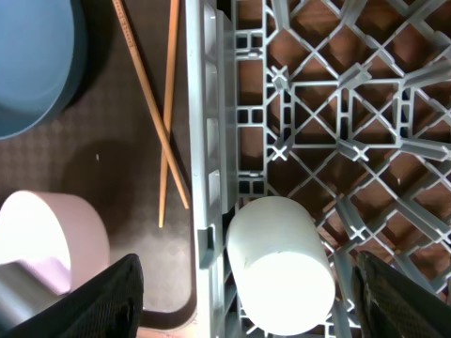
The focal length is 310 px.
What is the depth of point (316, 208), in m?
0.291
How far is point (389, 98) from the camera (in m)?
0.260
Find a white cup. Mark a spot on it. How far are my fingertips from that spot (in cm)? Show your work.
Where the fingertips would meet: pixel (241, 279), depth ≈ 9.5 cm
White cup: pixel (277, 257), depth ≈ 18.0 cm
Forward = object depth - fingertip depth = 18.0 - 9.5 = 8.5 cm
Right of the fingertips ≈ 2.1 cm
Down from the fingertips ≈ 1.8 cm
Total distance = √(forward² + right² + down²) = √(8.5² + 2.1² + 1.8²) = 8.9 cm
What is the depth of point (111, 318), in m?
0.078
